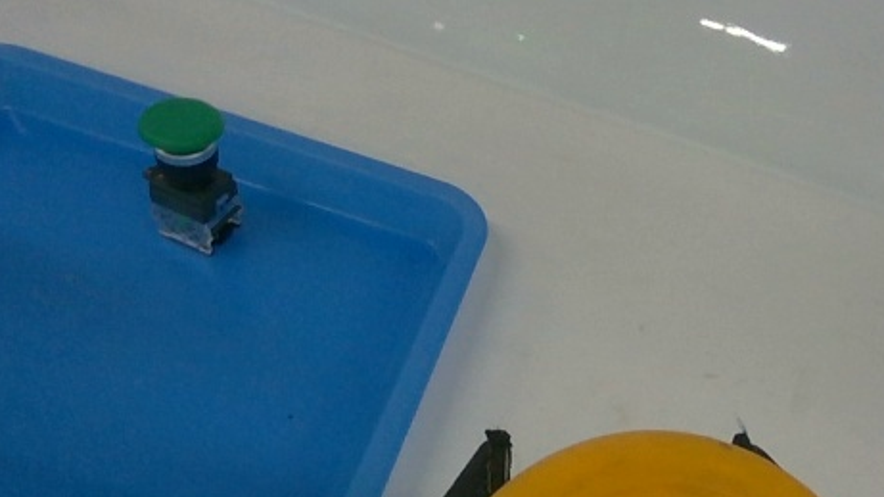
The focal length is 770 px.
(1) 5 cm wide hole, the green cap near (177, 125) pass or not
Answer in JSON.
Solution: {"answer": true}
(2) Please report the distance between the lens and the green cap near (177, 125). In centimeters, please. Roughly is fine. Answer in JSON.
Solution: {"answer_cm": 36}
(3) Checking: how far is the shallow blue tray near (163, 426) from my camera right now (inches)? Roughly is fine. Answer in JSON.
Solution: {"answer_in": 13}
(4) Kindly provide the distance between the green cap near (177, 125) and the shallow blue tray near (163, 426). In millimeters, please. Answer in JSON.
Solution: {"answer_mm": 139}
